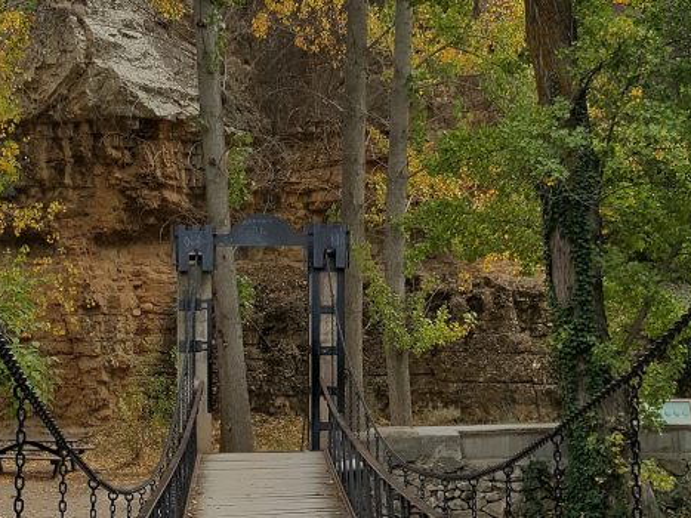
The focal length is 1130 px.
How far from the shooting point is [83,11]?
2089 cm

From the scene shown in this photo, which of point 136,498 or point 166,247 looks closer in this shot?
point 136,498

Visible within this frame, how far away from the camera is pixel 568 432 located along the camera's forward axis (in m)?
11.9

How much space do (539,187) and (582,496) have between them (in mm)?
3236

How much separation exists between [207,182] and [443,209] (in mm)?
3691

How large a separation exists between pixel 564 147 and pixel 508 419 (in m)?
11.1

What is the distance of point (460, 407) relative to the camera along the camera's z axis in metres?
21.5

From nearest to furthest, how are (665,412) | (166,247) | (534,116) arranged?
(534,116) → (665,412) → (166,247)

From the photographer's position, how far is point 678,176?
1049 cm

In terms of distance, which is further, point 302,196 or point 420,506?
point 302,196

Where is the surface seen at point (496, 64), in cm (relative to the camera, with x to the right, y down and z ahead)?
(186, -239, 1394)

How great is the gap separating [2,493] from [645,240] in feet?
30.5

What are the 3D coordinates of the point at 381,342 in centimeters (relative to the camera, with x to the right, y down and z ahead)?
(69, 163, 2207)

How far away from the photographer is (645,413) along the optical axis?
1137 cm

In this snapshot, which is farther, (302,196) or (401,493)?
(302,196)

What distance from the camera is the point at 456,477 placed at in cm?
730

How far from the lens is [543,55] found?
38.5 feet

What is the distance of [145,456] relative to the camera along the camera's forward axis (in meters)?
17.9

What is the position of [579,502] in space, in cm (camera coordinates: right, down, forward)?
(243, 253, 1179)

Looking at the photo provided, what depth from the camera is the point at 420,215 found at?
1315 cm

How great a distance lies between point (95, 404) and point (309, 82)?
8063 millimetres

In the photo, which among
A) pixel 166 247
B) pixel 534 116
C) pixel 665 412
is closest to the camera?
pixel 534 116

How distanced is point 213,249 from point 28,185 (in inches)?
372
